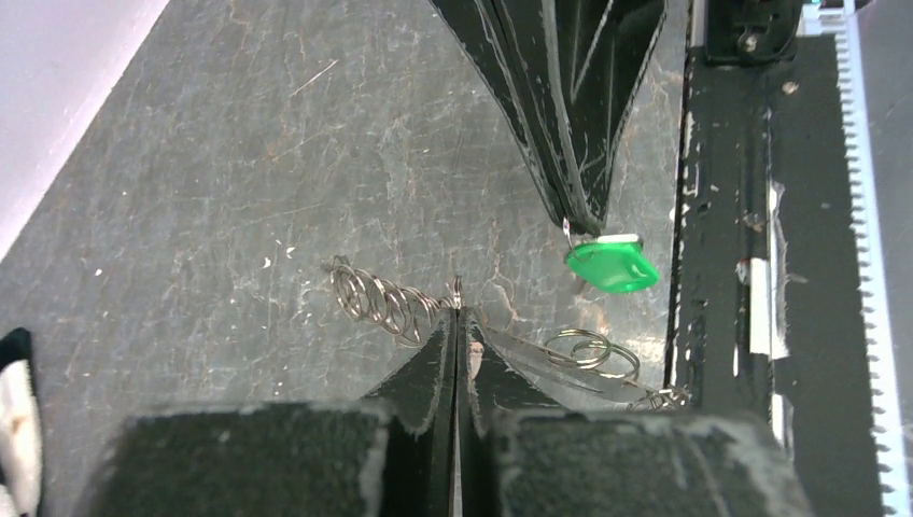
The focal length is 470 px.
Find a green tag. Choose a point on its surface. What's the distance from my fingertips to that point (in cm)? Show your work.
Where the fingertips would meet: pixel (458, 318), depth ≈ 14.9 cm
Green tag: pixel (606, 261), depth ≈ 14.0 cm
Forward = object depth - fingertip depth = 14.0 - 14.9 = -0.9 cm
Right of the fingertips ≈ 4.5 cm
Down from the fingertips ≈ -1.8 cm
Straight-line distance = √(forward² + right² + down²) = √((-0.9)² + 4.5² + (-1.8)²) = 4.9 cm
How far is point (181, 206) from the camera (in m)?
0.49
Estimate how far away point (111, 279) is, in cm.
47.3
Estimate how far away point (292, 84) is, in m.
0.53
